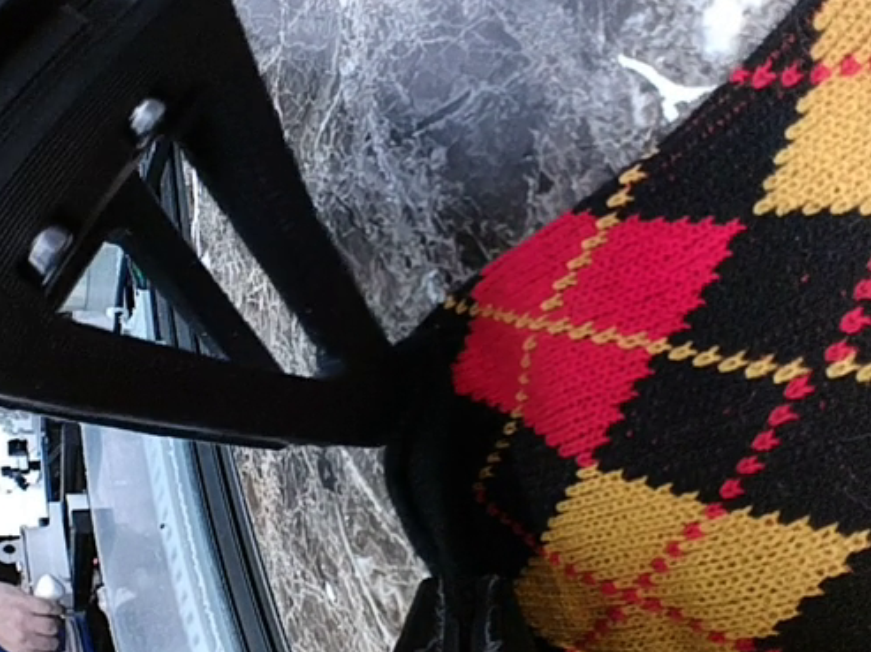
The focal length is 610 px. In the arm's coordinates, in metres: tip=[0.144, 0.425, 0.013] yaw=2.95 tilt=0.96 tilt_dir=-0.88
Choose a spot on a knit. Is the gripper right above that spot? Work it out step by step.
Knit: pixel (744, 419)
Where the gripper would land: (464, 605)
Error right in the image ≈ 0.048 m
Error up in the image ≈ 0.035 m
Image right, in the arm's axes = (cos(yaw), sin(yaw)) = (cos(2.95), sin(2.95)) = (-0.982, 0.190)
Image up, in the arm's axes = (-sin(yaw), cos(yaw)) = (-0.190, -0.982)
Move = error right * image right + error up * image up = 0.048 * (-0.982, 0.190) + 0.035 * (-0.190, -0.982) = (-0.054, -0.025) m
New position = tip + move = (0.144, 0.425) + (-0.054, -0.025) = (0.090, 0.400) m
Length of the move = sqrt((-0.054)^2 + (-0.025)^2) = 0.060 m
Lined up (within 0.02 m)? 0.060 >= 0.02, so no
